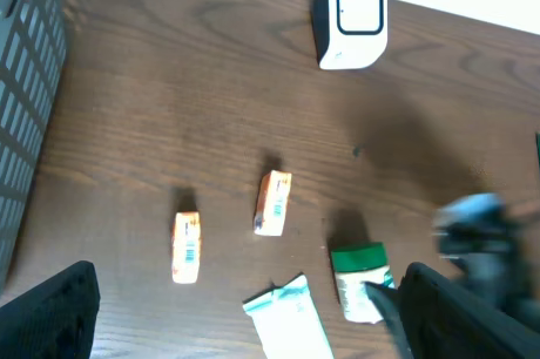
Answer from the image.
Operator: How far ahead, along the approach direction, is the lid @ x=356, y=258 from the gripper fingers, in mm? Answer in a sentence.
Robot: The fingertips would come level with the lid @ x=356, y=258 after a forward move of 276 mm.
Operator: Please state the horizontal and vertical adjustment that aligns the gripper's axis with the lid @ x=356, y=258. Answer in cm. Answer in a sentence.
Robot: In the tool frame, pointing the fingers straight at the lid @ x=356, y=258 calls for a shift of 13.1 cm right and 24.3 cm down.
